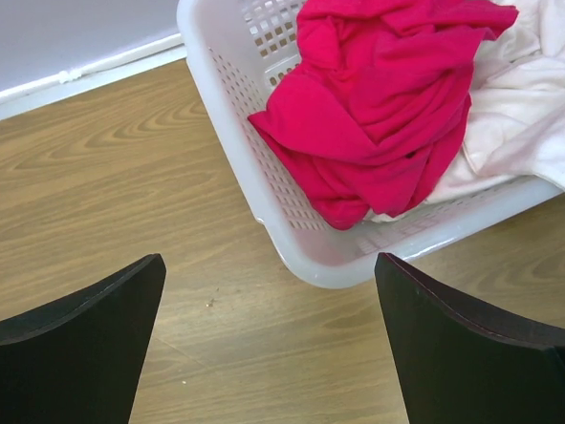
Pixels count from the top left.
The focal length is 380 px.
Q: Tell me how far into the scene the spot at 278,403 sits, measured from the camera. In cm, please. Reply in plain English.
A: The camera is separated from the spot at 278,403 by 32.4 cm.
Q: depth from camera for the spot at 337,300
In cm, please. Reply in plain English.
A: Measured from the camera, the spot at 337,300 is 33.0 cm away.
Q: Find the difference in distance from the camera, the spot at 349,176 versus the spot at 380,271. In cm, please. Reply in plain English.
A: Along the viewing axis, the spot at 349,176 lies beyond the spot at 380,271 by 12.0 cm.
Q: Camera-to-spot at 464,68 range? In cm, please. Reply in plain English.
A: In camera coordinates, the spot at 464,68 has a depth of 24.1 cm.
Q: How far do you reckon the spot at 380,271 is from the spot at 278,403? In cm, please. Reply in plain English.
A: Between the spot at 380,271 and the spot at 278,403, the distance is 23.4 cm.
